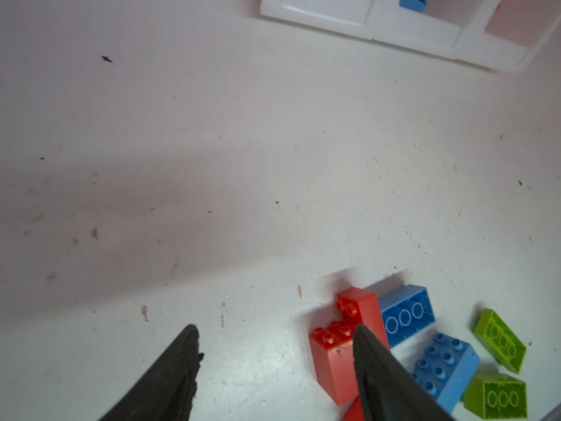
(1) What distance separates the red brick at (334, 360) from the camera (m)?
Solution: 0.182m.
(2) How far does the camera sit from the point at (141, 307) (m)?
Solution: 0.171m.
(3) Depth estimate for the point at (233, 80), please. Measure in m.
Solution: 0.216m.
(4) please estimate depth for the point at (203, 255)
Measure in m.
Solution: 0.189m.
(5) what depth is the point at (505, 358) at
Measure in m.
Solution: 0.270m.
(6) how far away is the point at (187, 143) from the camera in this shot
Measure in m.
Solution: 0.196m.
